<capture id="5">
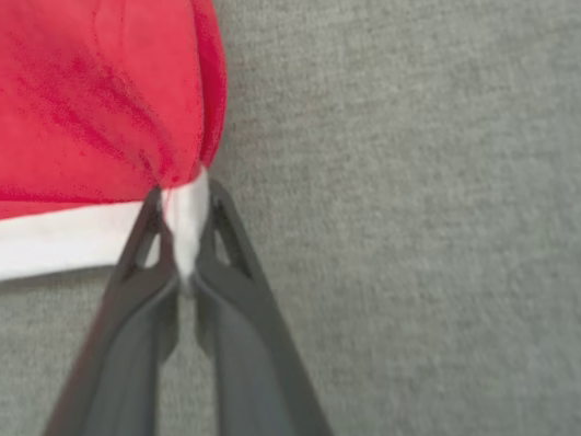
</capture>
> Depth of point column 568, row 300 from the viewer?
11.4 centimetres
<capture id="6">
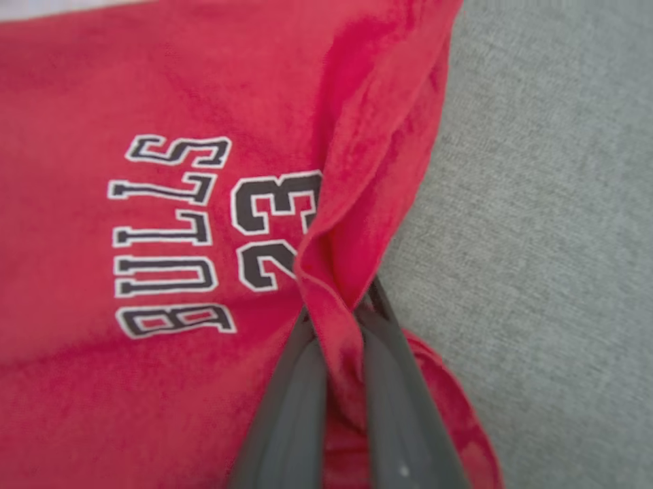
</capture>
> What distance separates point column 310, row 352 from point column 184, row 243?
4.4 centimetres
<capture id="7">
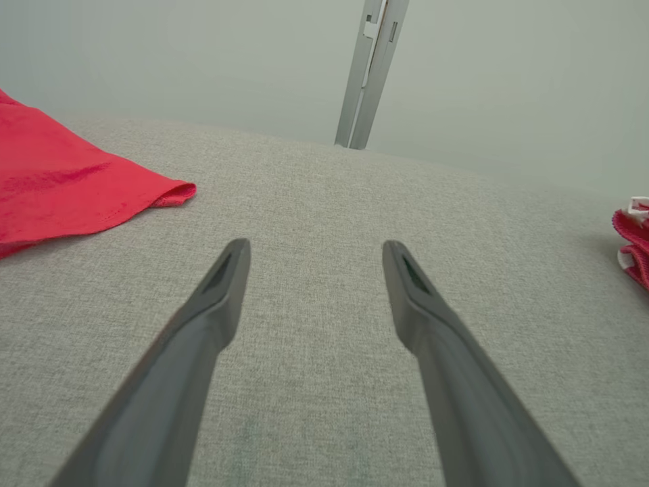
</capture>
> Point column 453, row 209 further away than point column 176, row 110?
No
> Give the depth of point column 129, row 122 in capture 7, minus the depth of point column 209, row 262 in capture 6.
29.6 centimetres
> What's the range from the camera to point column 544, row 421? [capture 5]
11.2 centimetres
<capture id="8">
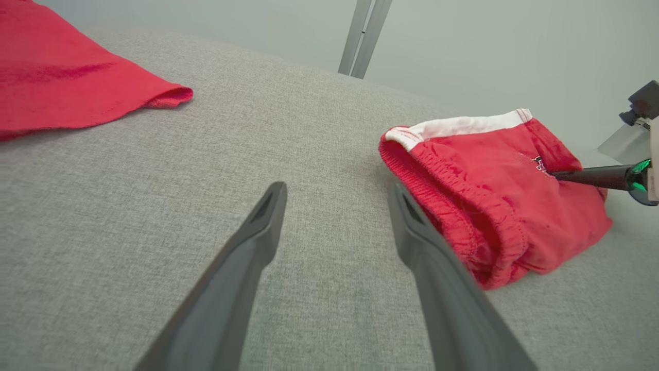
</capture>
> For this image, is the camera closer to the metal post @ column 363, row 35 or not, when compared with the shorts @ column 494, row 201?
No
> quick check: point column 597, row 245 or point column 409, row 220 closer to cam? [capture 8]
Point column 409, row 220
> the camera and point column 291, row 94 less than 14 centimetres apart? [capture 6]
Yes
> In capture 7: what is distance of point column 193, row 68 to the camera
65.2 centimetres
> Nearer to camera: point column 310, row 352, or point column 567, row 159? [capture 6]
Point column 310, row 352
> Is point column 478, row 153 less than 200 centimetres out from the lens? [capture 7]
Yes
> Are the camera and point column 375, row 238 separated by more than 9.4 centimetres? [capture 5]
Yes
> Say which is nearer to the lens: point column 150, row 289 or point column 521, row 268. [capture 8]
Point column 150, row 289
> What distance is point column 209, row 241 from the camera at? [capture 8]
14.4 centimetres
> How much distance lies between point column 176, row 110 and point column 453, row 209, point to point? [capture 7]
64.1 centimetres
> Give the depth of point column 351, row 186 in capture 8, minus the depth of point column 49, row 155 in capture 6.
10.7 centimetres
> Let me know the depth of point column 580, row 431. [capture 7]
18.9 centimetres
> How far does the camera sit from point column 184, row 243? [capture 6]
8.8 centimetres
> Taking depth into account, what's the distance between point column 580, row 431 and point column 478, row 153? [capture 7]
73.6 centimetres
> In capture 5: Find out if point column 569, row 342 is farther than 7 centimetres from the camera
Yes
